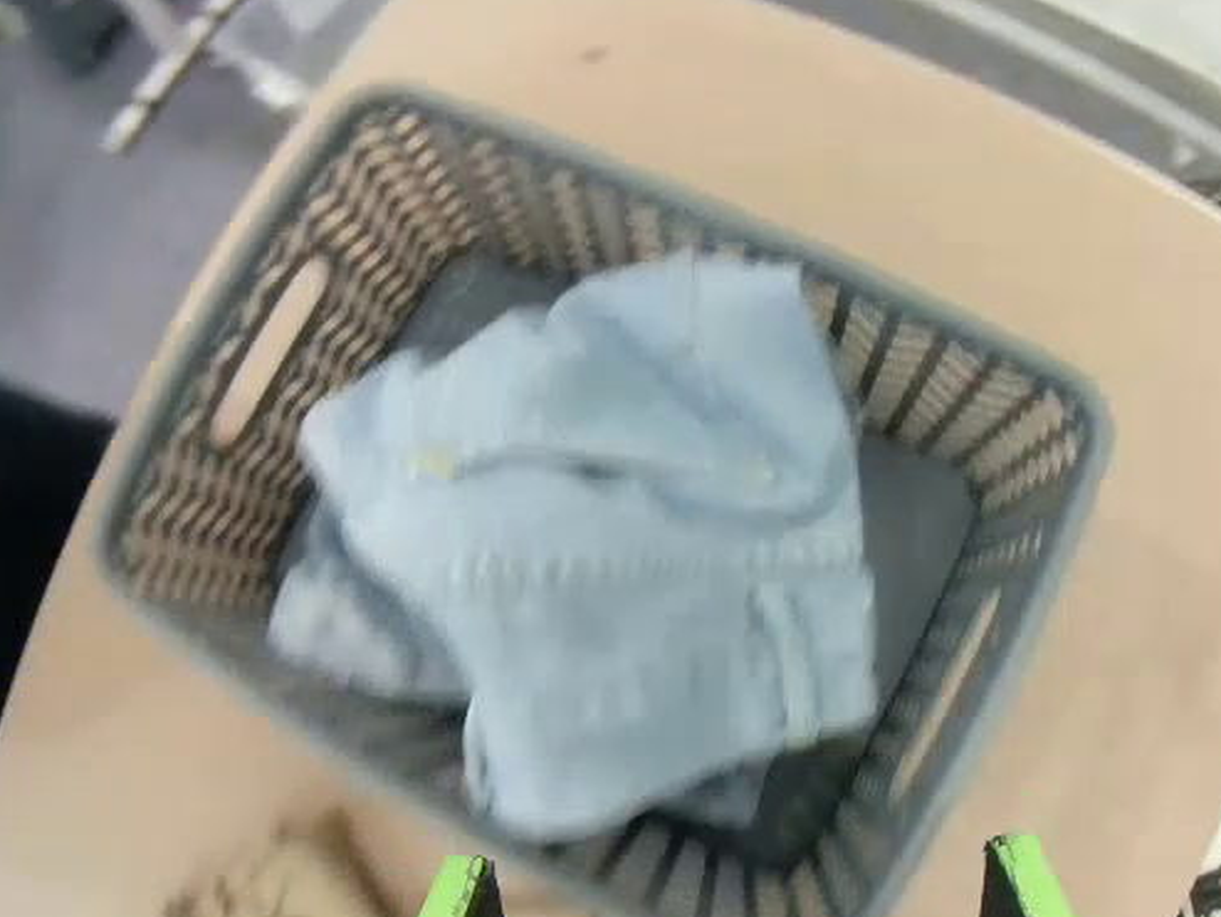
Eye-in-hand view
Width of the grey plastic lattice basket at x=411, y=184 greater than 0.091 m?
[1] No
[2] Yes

2

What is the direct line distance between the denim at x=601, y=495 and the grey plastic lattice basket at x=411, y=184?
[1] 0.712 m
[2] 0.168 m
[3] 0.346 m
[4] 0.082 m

2

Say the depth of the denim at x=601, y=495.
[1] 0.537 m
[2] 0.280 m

2

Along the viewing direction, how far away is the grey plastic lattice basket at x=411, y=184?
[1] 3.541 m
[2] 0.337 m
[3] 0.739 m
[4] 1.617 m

2

